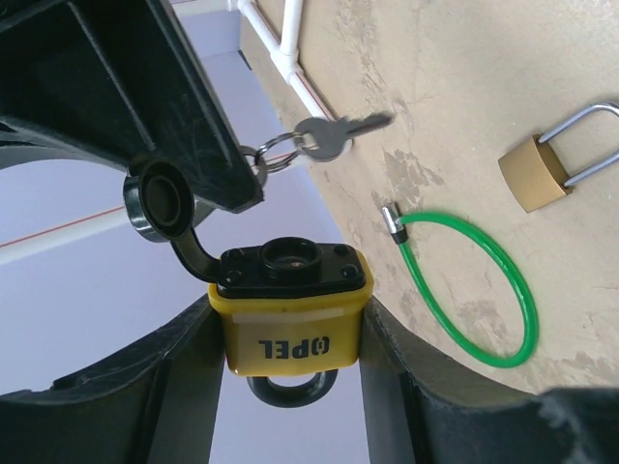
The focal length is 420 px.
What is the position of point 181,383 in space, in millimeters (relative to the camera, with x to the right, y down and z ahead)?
(-27, 32, 87)

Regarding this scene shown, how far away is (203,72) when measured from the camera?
13.5cm

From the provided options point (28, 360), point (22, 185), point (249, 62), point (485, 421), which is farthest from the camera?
point (249, 62)

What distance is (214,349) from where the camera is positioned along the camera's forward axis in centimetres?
11.7

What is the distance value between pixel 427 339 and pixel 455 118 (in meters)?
0.363

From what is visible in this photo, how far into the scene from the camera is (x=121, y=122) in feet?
0.446

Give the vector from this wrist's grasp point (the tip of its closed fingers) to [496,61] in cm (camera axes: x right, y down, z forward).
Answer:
(17.0, -17.5, 21.2)

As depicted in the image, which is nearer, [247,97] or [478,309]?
[478,309]

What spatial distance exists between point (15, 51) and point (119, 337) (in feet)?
2.139

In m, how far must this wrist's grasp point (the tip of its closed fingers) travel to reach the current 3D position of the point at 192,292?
0.639

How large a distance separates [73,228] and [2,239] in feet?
1.168

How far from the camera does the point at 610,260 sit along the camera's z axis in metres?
0.329

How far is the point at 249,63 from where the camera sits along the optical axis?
36.50 inches

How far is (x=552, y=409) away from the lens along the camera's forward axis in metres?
0.034

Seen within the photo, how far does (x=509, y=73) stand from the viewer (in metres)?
0.354

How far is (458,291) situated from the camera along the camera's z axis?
20.77 inches

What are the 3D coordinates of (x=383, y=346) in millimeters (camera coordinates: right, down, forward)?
(17, 27, 96)

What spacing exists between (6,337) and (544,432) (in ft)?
2.693

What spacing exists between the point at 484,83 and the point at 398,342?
0.356 metres

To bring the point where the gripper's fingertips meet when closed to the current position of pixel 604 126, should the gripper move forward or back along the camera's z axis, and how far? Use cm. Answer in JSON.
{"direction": "forward", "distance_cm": 15.0}

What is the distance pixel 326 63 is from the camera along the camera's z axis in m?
0.627

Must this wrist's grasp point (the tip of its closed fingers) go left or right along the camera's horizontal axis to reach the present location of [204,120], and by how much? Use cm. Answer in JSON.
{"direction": "left", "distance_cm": 2.8}

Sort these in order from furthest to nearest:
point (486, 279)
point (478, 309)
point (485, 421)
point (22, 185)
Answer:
point (22, 185)
point (478, 309)
point (486, 279)
point (485, 421)

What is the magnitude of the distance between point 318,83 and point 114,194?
44.1cm

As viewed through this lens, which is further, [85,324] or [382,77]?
[85,324]

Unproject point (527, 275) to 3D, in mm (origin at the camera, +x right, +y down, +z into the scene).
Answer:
(221, 43, 414)

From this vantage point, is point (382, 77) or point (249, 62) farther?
point (249, 62)
